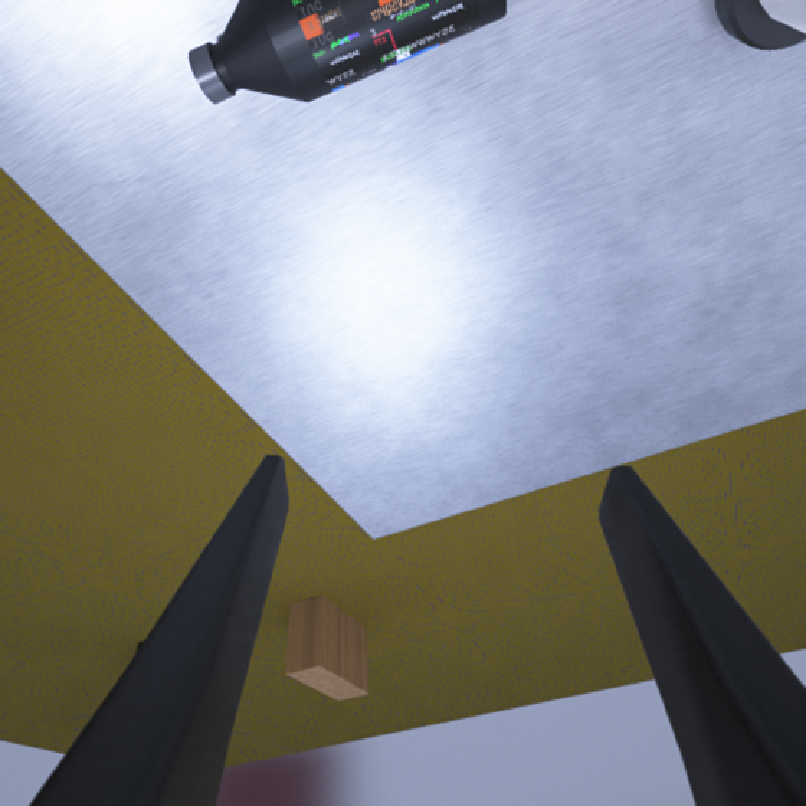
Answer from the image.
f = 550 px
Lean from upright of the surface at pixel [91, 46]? 90°.
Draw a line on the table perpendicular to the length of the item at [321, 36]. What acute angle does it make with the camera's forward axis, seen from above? 20°.
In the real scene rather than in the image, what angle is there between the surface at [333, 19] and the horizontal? 9°.
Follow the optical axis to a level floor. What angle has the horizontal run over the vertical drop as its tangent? 46°.
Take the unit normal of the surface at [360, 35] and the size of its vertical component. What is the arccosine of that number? 11°.
